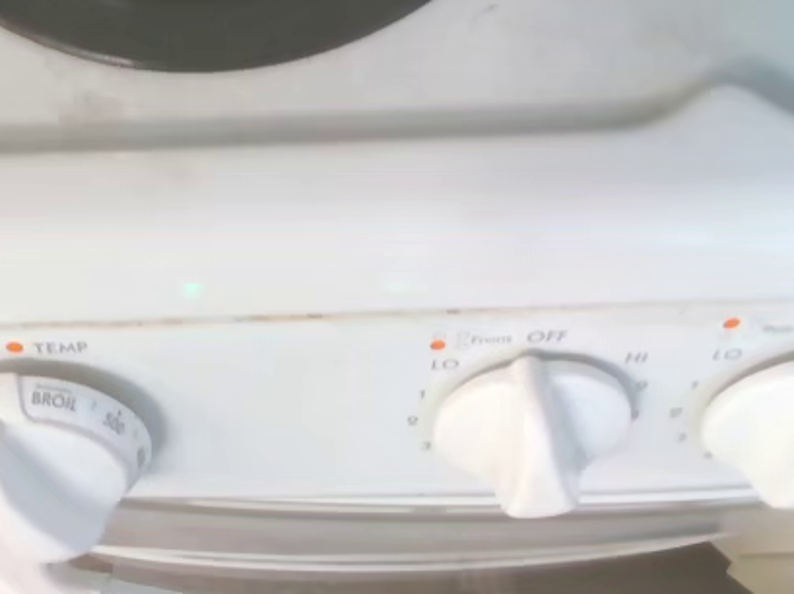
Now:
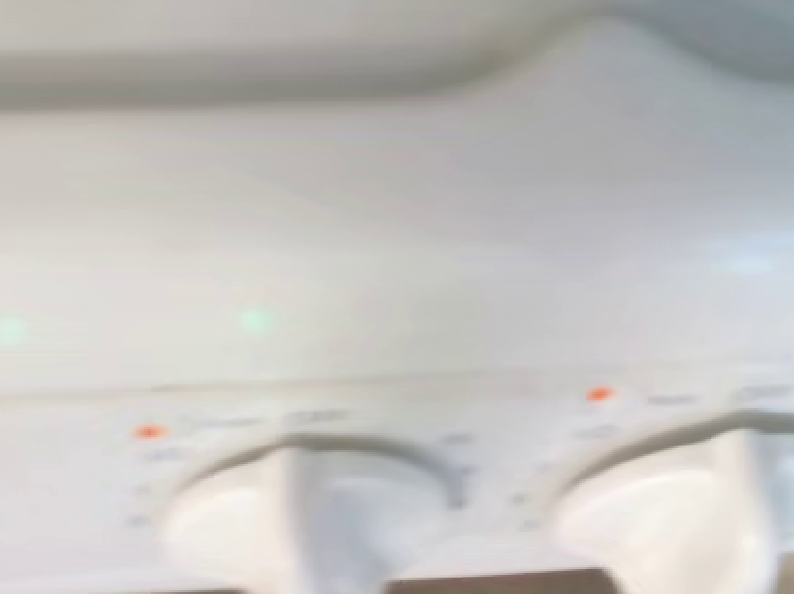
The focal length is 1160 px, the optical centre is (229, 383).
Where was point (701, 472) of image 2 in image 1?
out of view
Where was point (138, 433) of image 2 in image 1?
[430, 346]
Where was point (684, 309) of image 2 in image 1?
[786, 261]
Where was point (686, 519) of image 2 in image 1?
[791, 414]
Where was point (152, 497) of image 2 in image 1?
[428, 400]
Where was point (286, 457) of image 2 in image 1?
[526, 362]
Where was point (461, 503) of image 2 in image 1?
[637, 414]
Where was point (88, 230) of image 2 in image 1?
[431, 206]
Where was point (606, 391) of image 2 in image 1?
[736, 320]
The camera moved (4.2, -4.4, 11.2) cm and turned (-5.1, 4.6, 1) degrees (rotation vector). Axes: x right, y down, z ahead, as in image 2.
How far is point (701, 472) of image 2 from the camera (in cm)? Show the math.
Match in image 1: out of view, so can't triangulate
Depth ≈ 18.9 cm
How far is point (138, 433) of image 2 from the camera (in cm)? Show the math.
Match in image 1: (430, 346)
Lens distortion: small
Without the rotation = (430, 346) rotated by (5.1, -4.6, -1) degrees = (335, 240)
Parallax in x = 335 − 138 = 197 px
Pixels from centre = 335 − 229 = 106 px
Depth = (focal length × move right − pixels from centre × move ahead) / parallax = (1160 × 4.2 − 106 × 11.2) / 197 = (4872 − 1187.2) / 197 = 3684.8 / 197 = 18.7 cm
